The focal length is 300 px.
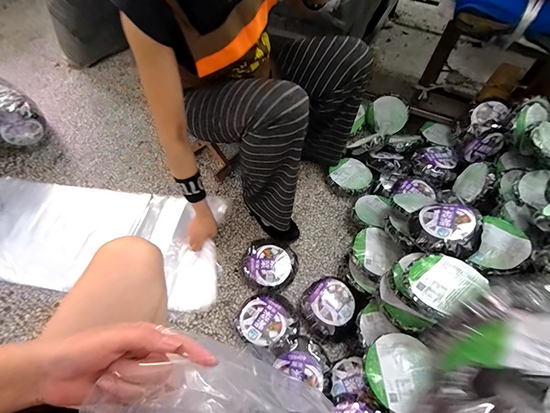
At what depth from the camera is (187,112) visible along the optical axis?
802 mm

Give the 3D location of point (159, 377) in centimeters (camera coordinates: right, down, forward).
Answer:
(-10.4, 15.3, 26.9)

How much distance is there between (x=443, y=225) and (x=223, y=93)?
24.58 inches

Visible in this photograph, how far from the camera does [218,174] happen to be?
1077 mm

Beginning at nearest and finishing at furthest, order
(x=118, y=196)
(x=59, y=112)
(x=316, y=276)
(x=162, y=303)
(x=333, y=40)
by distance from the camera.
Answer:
(x=162, y=303) → (x=333, y=40) → (x=316, y=276) → (x=118, y=196) → (x=59, y=112)

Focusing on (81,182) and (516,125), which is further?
(81,182)

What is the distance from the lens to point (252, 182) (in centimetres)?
81.7

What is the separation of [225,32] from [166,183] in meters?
0.60

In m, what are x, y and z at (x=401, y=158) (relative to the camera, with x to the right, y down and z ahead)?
(0.465, -0.175, 1.096)

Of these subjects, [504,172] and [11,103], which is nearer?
[504,172]

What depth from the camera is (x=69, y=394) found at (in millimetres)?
259

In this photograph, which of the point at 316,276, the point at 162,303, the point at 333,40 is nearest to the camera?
the point at 162,303

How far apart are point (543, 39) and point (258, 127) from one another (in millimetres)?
885

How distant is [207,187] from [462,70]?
4.904ft

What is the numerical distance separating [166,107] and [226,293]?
1.684ft

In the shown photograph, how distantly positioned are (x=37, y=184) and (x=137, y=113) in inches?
18.80

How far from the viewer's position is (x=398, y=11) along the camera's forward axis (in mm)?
1996

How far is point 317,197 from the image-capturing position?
1.06m

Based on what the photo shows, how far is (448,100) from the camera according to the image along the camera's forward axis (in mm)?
1350

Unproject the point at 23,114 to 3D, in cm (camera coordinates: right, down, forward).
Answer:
(-89.3, -32.8, 106.3)

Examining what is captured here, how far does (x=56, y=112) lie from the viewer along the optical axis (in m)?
1.29

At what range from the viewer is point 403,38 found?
1796 millimetres

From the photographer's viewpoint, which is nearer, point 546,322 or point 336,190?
point 546,322
